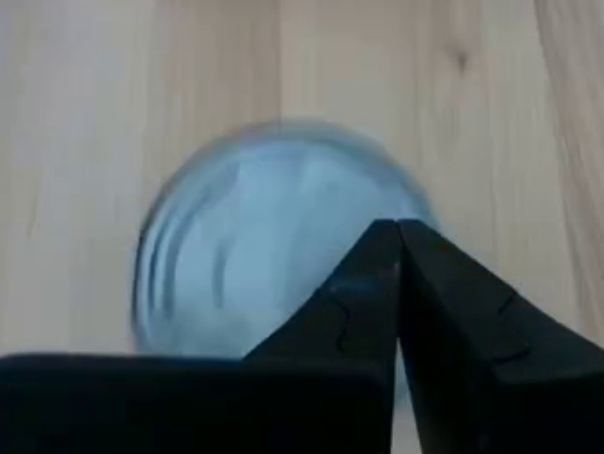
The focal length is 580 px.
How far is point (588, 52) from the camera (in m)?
0.20
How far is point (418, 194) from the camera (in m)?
0.19
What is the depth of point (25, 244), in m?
0.18
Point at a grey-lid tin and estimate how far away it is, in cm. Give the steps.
Location: (273, 243)
Endpoints: (133, 310), (380, 149)
Span in pixels = √((380 − 133)² + (310 − 149)²) = 295 px
True span ≈ 9.3 cm
Depth = focal length × true span ÷ span in pixels = 580 × 9.3 ÷ 295 = 18.3 cm
